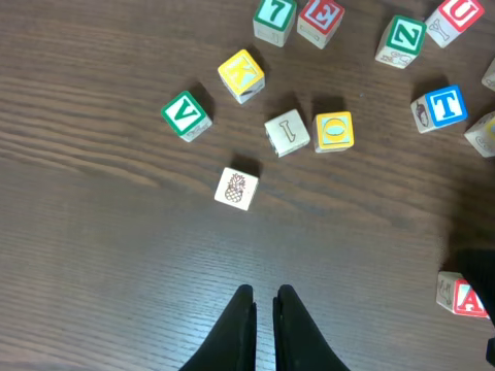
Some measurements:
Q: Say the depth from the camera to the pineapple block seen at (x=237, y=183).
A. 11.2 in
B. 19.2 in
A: A
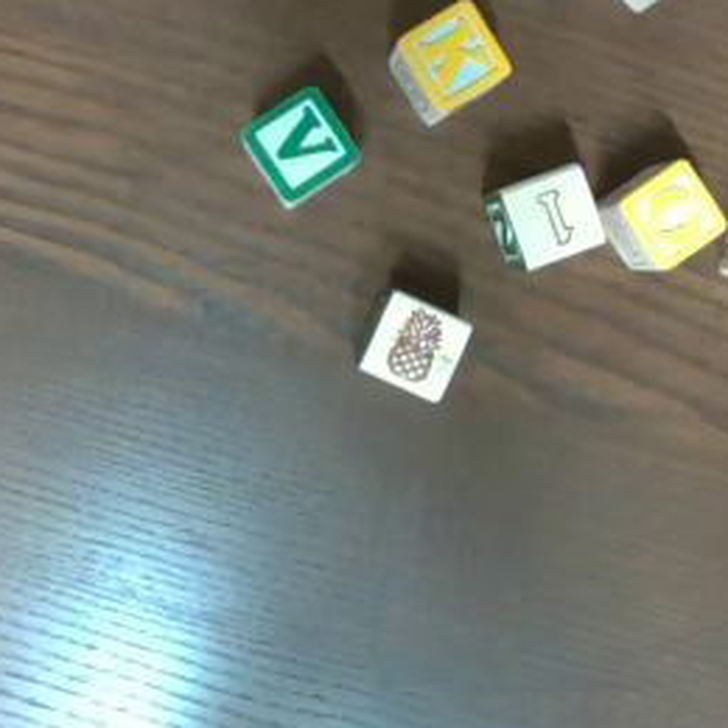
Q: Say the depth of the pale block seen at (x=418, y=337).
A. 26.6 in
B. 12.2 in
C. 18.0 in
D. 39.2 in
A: B
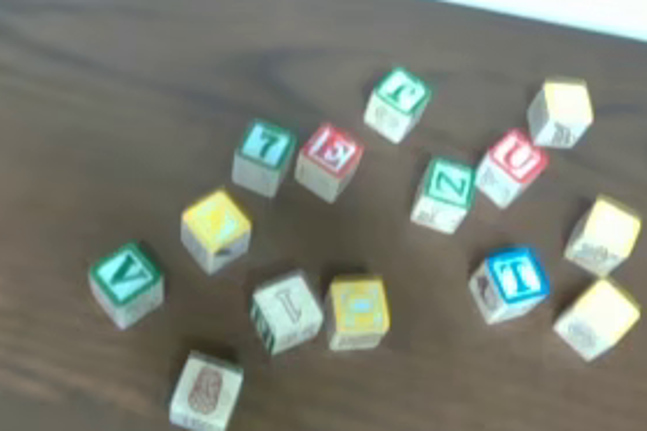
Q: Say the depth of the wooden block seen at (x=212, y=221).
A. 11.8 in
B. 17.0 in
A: B
